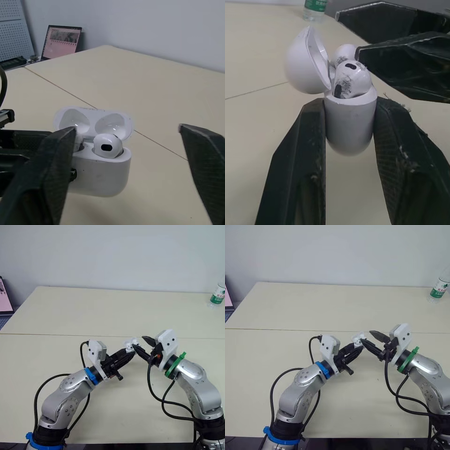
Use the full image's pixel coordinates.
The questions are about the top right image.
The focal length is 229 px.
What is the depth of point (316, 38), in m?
0.089
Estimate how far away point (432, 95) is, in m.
0.090
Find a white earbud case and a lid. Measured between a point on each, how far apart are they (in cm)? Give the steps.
White earbud case: pixel (347, 121), depth ~ 8.0 cm
Lid: pixel (307, 60), depth ~ 7.7 cm
Difference in the image plane ~ 2.5 cm
Depth difference = 8.0 - 7.7 = 0.3 cm
Distance = sqrt(difference in the image plane**2 + depth difference**2) = sqrt(2.5**2 + 0.3**2) = 2.5 cm
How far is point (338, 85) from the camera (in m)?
0.081
